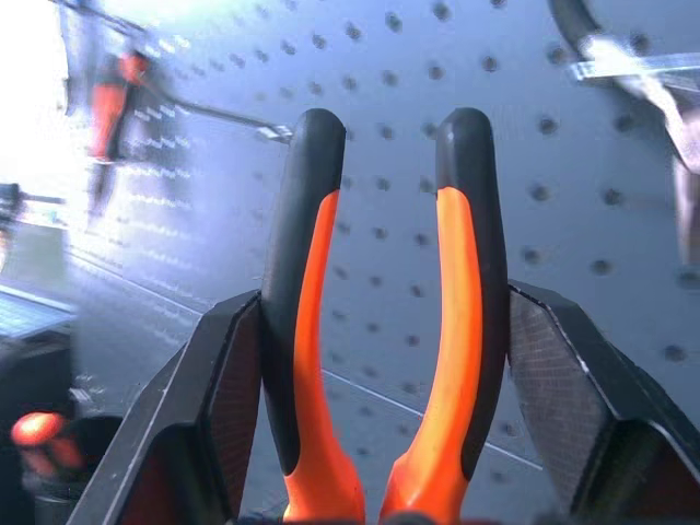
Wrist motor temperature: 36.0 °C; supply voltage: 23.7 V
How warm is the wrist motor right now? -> The wrist motor is at 36.0 °C.
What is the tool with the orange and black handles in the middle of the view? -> A pair of pliers
What's the camera's distance to the pliers located at (461, 317)? Give it in inches. -> around 3.4 in
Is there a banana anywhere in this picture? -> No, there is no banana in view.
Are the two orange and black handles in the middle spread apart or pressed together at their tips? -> The handles are spread apart at their tips.
